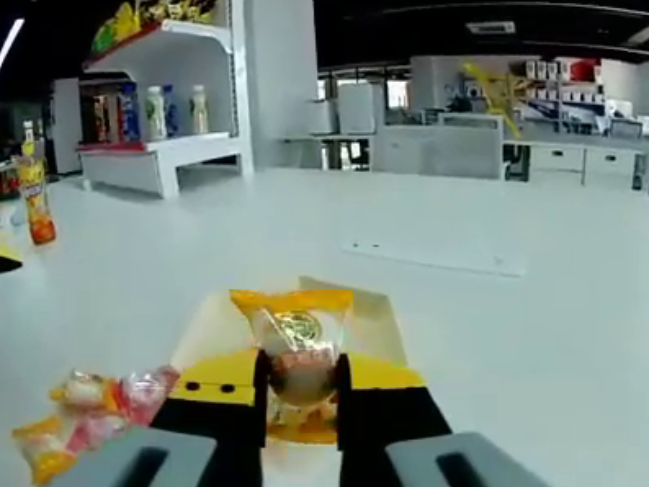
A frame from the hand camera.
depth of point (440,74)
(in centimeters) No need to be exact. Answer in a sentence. Point (440,74) appears at a camera distance of 555 centimeters.
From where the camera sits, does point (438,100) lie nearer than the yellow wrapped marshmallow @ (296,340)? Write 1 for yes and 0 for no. 0
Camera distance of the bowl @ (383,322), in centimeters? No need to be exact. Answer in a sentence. Seen from the camera, the bowl @ (383,322) lies at a depth of 33 centimeters.
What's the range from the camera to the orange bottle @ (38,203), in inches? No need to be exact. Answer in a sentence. The orange bottle @ (38,203) sits 22 inches from the camera.
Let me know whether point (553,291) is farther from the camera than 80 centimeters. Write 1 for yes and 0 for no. 0
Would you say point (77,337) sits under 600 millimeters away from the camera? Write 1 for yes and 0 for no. 1
